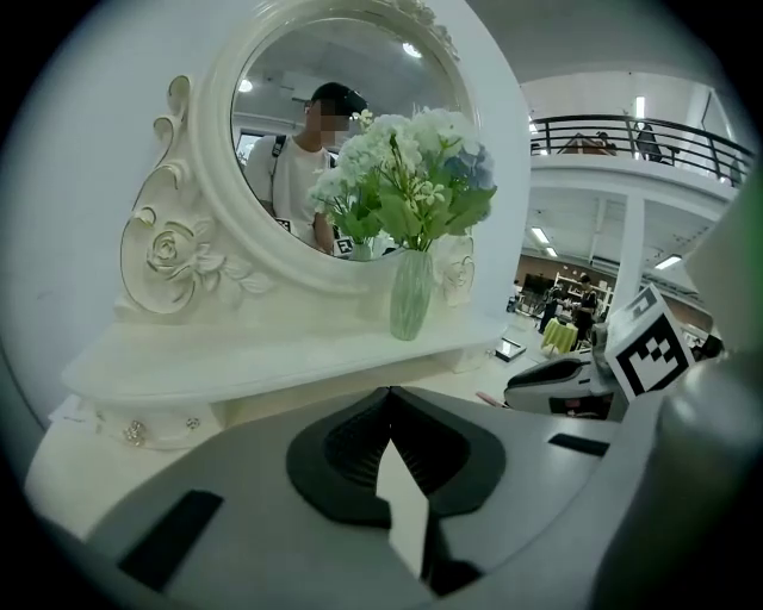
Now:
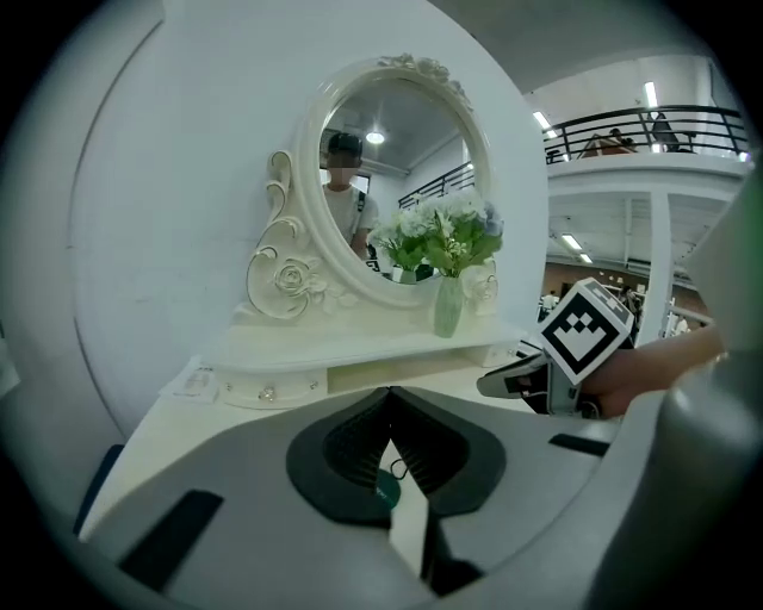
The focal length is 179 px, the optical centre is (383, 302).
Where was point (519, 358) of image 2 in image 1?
[498, 358]
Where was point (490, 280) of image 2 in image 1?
[466, 262]
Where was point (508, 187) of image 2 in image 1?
[492, 156]
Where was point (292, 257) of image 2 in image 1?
[173, 220]
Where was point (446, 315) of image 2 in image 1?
[407, 306]
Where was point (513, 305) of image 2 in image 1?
[487, 294]
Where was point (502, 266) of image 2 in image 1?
[480, 247]
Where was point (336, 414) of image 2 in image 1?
on the gripper
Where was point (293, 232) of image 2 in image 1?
[176, 182]
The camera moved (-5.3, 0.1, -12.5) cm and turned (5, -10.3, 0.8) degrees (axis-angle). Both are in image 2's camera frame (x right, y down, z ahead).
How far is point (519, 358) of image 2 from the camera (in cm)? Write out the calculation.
Same point in image 1: (498, 358)
Lens distortion: too large to triangulate
Estimated depth ≈ 48.4 cm
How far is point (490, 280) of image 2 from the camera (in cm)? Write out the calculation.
Same point in image 1: (466, 262)
Lens distortion: too large to triangulate
Estimated depth ≈ 50.9 cm
